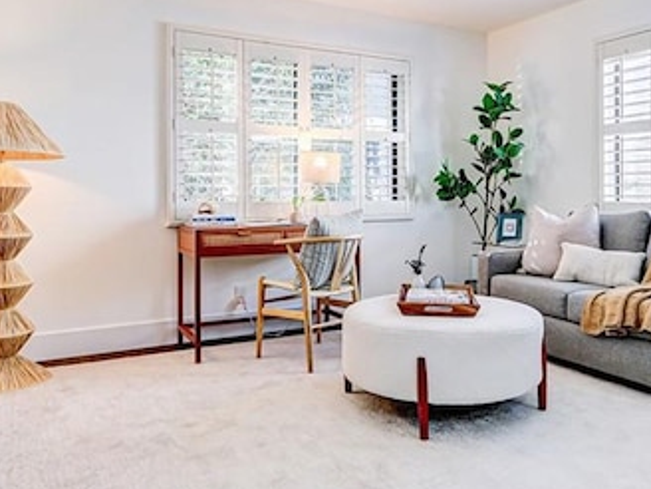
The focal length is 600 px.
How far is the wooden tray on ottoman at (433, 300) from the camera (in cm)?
283.0
